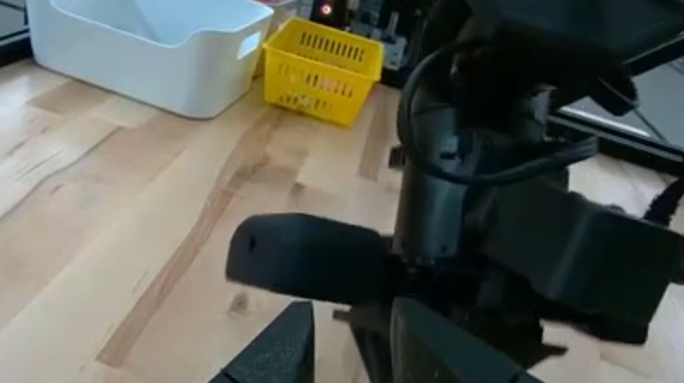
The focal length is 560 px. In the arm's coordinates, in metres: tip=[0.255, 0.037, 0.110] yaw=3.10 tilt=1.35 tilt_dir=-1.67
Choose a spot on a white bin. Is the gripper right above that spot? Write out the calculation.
White bin: at (97, 36)
Where the gripper would land: below the image
Gap right in the image ≈ -0.166 m
Gap up in the image ≈ 0.390 m
Image right, in the arm's axes = (cos(yaw), sin(yaw)) = (cos(3.10), sin(3.10)) = (-0.999, 0.042)
Image up, in the arm's axes = (-sin(yaw), cos(yaw)) = (-0.042, -0.999)
Move = gap right × image right + gap up × image up = -0.166 × (-0.999, 0.042) + 0.390 × (-0.042, -0.999) = (0.149, -0.397) m
Goal = tip + move = (0.255, 0.037) + (0.149, -0.397) = (0.404, -0.360) m
Length of the move = √(0.149² + (-0.397)²) = 0.424 m
Lined up (within 0.02 m)? 0.424 ≥ 0.02, so no
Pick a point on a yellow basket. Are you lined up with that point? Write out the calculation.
Yellow basket: at (329, 100)
Where the gripper would land: below the image
Gap right in the image ≈ 0.042 m
Gap up in the image ≈ 0.432 m
Image right, in the arm's axes = (cos(yaw), sin(yaw)) = (cos(3.10), sin(3.10)) = (-0.999, 0.042)
Image up, in the arm's axes = (-sin(yaw), cos(yaw)) = (-0.042, -0.999)
Move = gap right × image right + gap up × image up = 0.042 × (-0.999, 0.042) + 0.432 × (-0.042, -0.999) = (-0.060, -0.430) m
Goal = tip + move = (0.255, 0.037) + (-0.060, -0.430) = (0.195, -0.393) m
Length of the move = √((-0.060)² + (-0.430)²) = 0.434 m
Lined up (within 0.02 m)? 0.434 ≥ 0.02, so no
